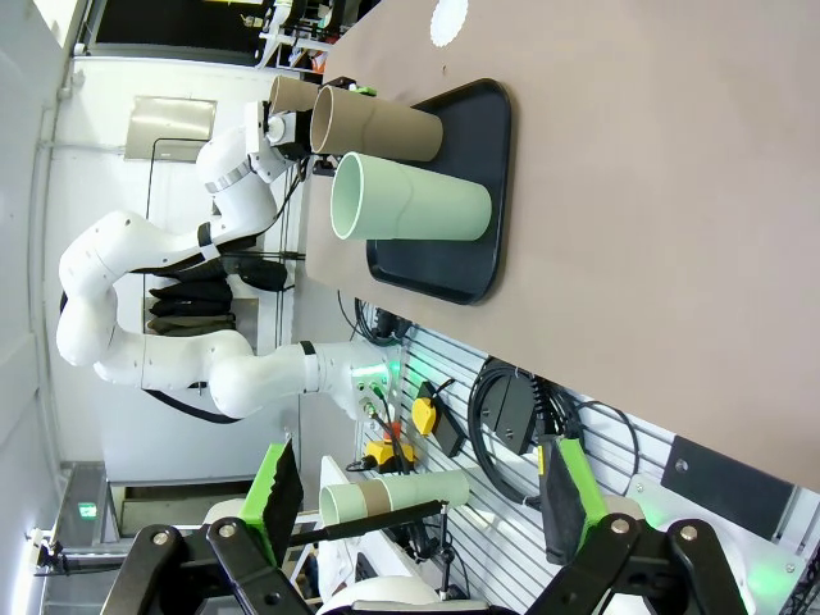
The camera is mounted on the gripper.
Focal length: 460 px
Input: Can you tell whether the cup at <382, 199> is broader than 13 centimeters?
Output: No
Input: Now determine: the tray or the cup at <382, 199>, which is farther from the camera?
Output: tray
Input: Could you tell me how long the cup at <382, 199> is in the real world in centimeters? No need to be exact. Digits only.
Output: 17
